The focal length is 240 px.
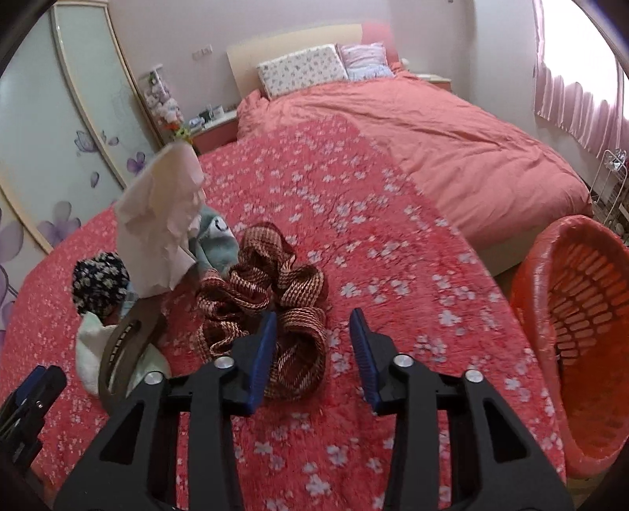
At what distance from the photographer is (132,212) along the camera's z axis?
0.403ft

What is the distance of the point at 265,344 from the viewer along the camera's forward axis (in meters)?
0.092

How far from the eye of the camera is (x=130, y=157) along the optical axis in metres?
1.303

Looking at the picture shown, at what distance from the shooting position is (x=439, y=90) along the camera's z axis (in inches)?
47.57

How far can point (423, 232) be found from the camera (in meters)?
0.170

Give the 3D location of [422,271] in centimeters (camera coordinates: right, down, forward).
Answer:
(7.1, 1.0, 15.0)

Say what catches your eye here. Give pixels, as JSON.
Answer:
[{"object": "brown woven band", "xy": [267, 295]}, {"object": "orange basket", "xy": [550, 283]}]

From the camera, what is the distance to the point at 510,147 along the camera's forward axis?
0.677 m

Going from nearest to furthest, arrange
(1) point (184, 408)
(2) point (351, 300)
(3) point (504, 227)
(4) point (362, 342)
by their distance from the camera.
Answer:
(1) point (184, 408)
(4) point (362, 342)
(2) point (351, 300)
(3) point (504, 227)

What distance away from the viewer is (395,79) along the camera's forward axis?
1467mm

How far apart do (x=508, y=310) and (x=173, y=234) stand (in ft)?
0.720

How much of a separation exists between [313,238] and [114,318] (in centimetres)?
21.3

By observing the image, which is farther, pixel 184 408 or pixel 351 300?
pixel 351 300

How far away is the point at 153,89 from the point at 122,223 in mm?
2119

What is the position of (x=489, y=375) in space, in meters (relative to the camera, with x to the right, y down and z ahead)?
(0.098, 0.066, 0.097)

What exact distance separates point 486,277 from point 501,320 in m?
0.033

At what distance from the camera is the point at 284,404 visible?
115 mm

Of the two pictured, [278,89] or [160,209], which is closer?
[160,209]
